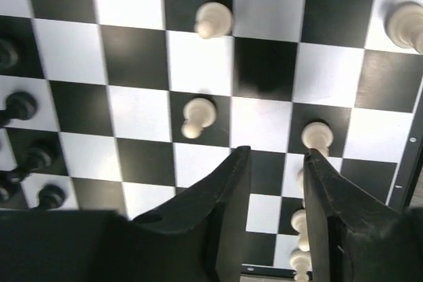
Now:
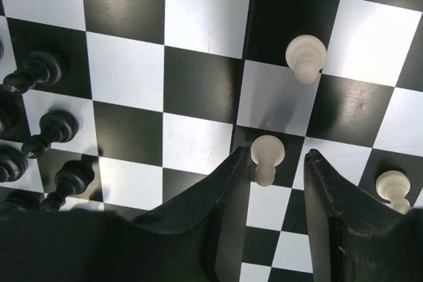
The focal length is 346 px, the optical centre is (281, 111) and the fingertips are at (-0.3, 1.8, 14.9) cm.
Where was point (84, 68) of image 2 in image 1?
[35, 51]
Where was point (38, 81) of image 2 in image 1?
out of view
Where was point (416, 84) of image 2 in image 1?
[317, 38]
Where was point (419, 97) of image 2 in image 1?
[323, 50]
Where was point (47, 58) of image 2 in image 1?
[3, 44]
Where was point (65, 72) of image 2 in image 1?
[22, 57]
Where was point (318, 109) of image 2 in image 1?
[238, 70]
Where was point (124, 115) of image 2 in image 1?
[75, 91]
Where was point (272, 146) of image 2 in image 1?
[202, 107]
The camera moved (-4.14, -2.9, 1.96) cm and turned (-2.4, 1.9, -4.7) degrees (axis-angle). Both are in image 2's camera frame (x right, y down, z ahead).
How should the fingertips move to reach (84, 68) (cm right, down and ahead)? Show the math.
Same point in image 1: (35, 51)
Lens distortion: small
With the camera's turn undone = (35, 51) rotated by (2.4, -1.9, 4.7) degrees = (21, 13)
Shift in x = 21 - 84 = -63 px
Pixels from centre = 21 - 281 = -260 px
Depth = (focal length × move right - pixels from centre × move ahead) / shift = (346 × (-4.14) - (-260) × 1.96) / (-63) = (-1432.44 - (-509.6)) / (-63) = -922.84 / (-63) = 14.6 cm
Right of the camera = (x - centre x) × depth / focal length = (84 - 281) × 14.6 / 346 = -8.3 cm
Down from the camera = (y - centre y) × depth / focal length = (68 - 111) × 14.6 / 346 = -1.8 cm
Offset = (right, down, depth) - fingertips = (-8.3, -1.8, 14.6) - (-0.3, 1.8, 14.9) = (-8.0, -3.6, -0.3) cm
Between the fingers? no
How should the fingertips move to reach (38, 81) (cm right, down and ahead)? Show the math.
Same point in image 1: out of view, so can't triangulate
Depth ≈ 13.6 cm
Right of the camera ≈ -9.7 cm
Down from the camera ≈ -1.2 cm
Offset = (right, down, depth) - fingertips = (-9.7, -1.2, 13.6) - (-0.3, 1.8, 14.9) = (-9.4, -3.0, -1.3) cm
Between the fingers? no
